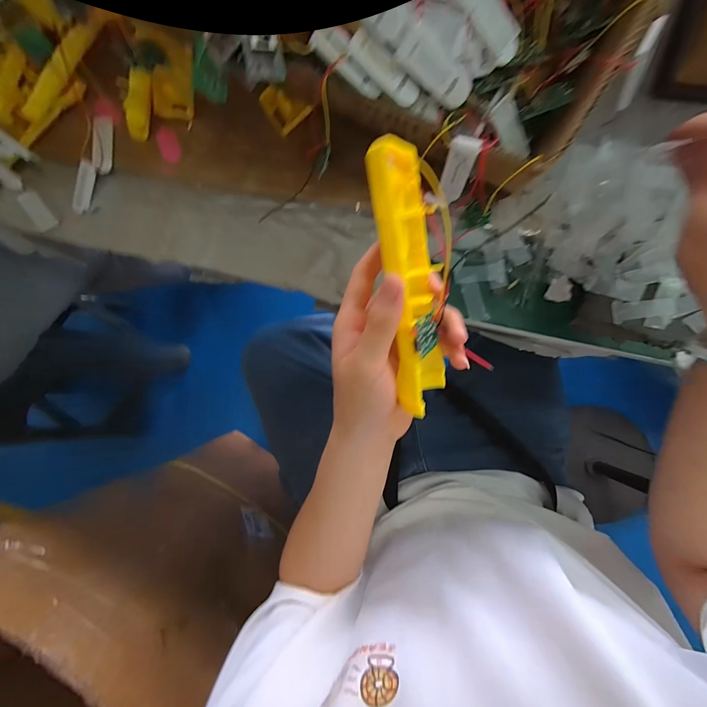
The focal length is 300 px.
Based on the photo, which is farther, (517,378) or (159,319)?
(159,319)

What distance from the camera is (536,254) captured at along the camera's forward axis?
0.303 m

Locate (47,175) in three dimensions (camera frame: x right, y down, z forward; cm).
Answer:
(-37.7, -22.0, 37.6)

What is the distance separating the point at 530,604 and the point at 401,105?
373 mm

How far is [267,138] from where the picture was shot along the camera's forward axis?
33.4 cm

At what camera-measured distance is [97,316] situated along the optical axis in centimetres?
109.9

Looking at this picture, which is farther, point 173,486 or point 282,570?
point 173,486

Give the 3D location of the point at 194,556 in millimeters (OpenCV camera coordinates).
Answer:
(-273, 349, 524)

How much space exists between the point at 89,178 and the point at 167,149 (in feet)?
0.337

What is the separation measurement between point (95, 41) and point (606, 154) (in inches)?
20.48

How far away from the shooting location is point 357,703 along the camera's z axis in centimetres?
18.4

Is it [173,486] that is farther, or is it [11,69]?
[173,486]

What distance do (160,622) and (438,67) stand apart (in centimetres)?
66.2

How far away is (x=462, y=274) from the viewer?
31.8 centimetres

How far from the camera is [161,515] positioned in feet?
1.772

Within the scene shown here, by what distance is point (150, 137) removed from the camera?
35.0 cm

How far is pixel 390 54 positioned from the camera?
0.214m

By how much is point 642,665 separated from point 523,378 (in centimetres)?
33.4

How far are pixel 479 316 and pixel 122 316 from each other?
125.2cm

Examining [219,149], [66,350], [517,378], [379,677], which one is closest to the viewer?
[379,677]

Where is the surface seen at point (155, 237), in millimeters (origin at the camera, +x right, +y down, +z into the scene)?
(-227, -132, 348)

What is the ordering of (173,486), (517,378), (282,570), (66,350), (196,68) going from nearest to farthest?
(196,68) → (282,570) → (517,378) → (173,486) → (66,350)

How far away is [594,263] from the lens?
0.296 meters
